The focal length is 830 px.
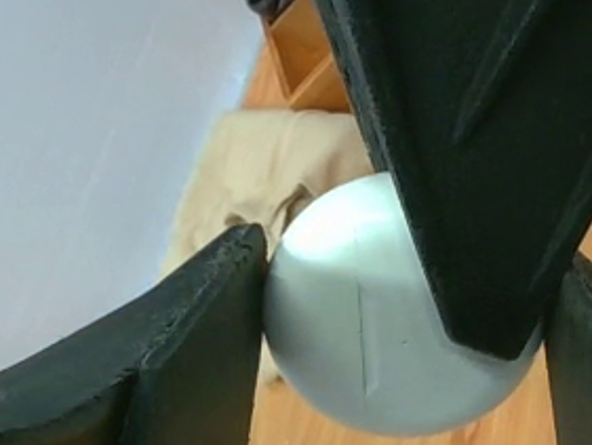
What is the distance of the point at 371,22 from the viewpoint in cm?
10.8

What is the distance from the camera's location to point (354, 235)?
0.132 meters

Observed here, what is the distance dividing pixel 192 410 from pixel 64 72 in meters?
0.618

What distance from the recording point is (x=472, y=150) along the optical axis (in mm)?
117

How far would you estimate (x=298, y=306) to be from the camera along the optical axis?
0.136 metres

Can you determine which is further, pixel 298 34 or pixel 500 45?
pixel 298 34

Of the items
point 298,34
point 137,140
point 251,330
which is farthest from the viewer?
point 137,140

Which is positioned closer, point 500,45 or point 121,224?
point 500,45

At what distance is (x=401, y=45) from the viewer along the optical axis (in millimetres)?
112

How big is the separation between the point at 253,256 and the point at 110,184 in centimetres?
59.7

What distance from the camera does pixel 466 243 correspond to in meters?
0.122

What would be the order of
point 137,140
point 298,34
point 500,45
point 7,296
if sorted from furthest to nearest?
point 137,140 → point 7,296 → point 298,34 → point 500,45

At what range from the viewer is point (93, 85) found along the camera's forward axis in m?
0.695

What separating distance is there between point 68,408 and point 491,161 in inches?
2.71

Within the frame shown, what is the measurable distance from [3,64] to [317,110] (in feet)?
0.824

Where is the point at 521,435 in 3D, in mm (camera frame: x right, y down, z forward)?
(113, 106, 409)

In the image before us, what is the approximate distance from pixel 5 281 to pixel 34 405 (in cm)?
63.3

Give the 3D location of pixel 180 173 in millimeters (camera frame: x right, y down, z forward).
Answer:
(-100, -44, 749)

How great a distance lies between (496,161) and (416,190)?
0.49 inches

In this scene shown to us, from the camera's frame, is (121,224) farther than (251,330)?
Yes

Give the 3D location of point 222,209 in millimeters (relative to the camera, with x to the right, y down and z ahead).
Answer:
(-55, -11, 646)

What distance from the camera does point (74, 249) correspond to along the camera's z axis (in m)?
0.702

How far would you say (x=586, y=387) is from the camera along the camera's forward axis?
0.357 feet
